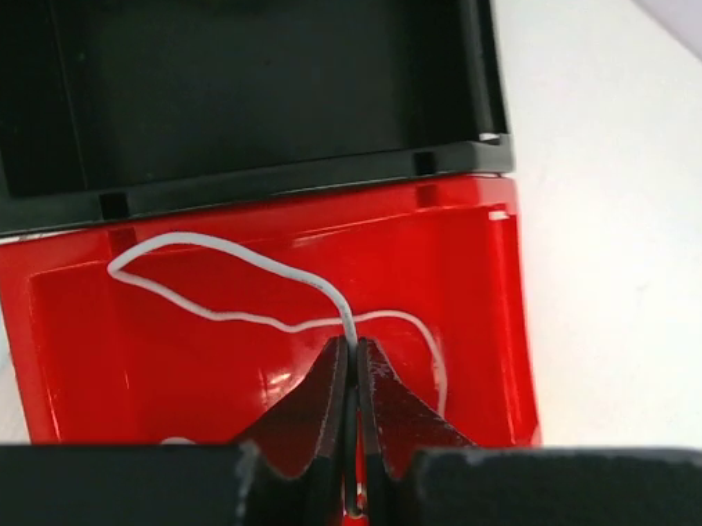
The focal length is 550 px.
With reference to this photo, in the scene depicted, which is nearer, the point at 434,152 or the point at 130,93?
the point at 434,152

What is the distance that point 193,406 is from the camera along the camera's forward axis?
0.230m

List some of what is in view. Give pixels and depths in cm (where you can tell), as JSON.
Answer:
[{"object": "red bin", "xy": [78, 348], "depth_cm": 16.7}, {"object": "black bin", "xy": [190, 85], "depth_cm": 22.8}, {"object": "white cable", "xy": [349, 316]}]

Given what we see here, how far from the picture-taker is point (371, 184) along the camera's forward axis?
16.3cm

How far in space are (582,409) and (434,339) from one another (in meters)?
0.093

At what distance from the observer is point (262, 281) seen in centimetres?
23.4

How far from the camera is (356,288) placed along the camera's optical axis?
0.240 metres

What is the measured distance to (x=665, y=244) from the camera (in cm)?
27.9

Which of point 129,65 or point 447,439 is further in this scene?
point 129,65

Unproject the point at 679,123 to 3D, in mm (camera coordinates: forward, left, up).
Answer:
(279, -169, 72)

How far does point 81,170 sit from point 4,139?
0.073m

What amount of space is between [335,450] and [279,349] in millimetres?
163

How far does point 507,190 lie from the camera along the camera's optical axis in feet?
0.664

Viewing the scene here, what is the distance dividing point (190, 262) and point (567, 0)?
0.707ft

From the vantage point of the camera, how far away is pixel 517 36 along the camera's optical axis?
0.851 ft

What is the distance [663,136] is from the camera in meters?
0.277

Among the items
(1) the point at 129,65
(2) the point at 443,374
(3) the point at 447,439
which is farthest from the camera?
(2) the point at 443,374

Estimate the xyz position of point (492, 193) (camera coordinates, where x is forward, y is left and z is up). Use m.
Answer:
(0.185, -0.048, 0.024)
